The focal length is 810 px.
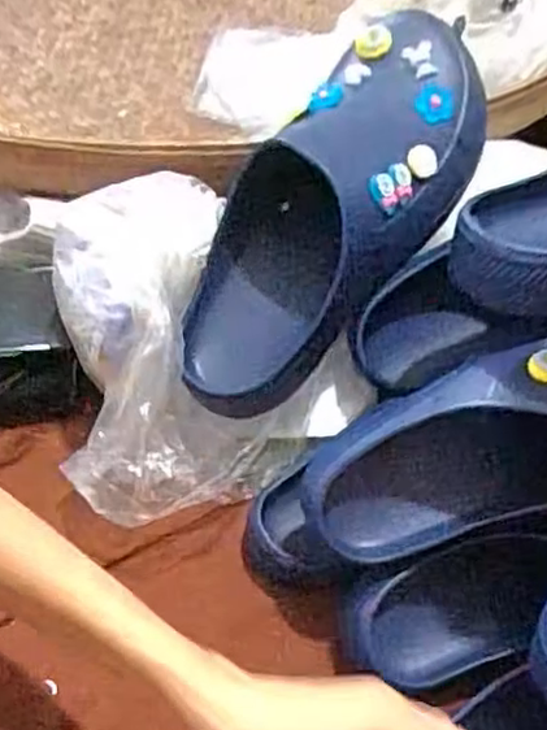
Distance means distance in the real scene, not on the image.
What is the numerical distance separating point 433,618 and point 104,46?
0.643 meters

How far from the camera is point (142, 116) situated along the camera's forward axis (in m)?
0.793

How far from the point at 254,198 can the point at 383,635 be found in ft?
1.021

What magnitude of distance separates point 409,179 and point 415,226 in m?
0.030

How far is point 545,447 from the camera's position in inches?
19.19

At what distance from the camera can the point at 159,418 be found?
0.602 metres

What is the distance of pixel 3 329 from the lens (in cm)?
60.4

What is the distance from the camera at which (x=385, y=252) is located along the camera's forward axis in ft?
1.931

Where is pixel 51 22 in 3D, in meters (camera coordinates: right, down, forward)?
(-0.233, -0.344, 0.892)

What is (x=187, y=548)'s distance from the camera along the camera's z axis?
59.2cm

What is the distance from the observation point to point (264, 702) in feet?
1.149

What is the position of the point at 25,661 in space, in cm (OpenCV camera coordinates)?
(-16.7, 20.0, 50.9)

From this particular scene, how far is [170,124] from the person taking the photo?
30.91 inches

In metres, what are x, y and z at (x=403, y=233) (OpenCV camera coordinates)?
(0.084, -0.083, 0.585)

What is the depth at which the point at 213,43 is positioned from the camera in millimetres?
872

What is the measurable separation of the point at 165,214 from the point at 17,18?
0.416 metres

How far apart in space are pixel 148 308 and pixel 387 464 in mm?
184
